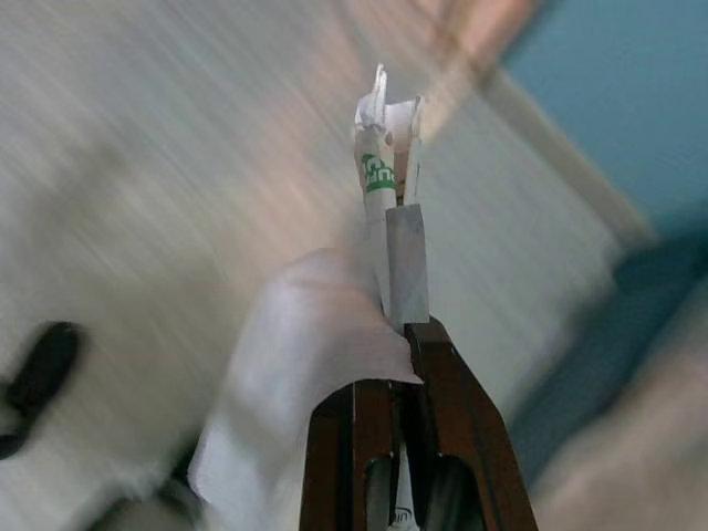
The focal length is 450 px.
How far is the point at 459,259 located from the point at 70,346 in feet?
2.048

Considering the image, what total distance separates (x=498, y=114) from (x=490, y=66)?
88 millimetres

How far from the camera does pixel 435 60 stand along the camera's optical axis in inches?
34.25

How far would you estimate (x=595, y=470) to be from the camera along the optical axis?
0.456 m

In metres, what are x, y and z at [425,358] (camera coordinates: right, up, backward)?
(0.012, -0.017, -0.078)

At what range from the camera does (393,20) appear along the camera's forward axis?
873 millimetres

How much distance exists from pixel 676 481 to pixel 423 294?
402mm

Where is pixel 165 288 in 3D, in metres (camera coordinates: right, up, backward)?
(-0.280, -0.041, -0.662)

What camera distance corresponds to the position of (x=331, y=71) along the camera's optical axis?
82.2 centimetres

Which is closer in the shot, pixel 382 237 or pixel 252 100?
pixel 382 237

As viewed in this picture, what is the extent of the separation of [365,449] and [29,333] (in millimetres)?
740

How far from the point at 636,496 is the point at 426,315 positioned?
16.35 inches

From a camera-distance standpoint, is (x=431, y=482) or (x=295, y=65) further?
(x=295, y=65)

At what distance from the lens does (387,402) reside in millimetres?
71

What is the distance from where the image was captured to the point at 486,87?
855 millimetres

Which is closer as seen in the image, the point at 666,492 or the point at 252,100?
the point at 666,492

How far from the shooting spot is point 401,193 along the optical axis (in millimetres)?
108

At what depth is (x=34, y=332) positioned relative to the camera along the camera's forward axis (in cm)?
63.3

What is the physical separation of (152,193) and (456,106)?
565 millimetres

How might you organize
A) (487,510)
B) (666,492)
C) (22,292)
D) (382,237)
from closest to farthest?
(487,510) → (382,237) → (666,492) → (22,292)

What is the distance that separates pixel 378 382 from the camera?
7.5 cm

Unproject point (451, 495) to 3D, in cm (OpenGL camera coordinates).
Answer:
(1.4, -3.5, -6.6)

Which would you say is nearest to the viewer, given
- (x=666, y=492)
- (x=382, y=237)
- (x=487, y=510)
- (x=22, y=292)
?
(x=487, y=510)
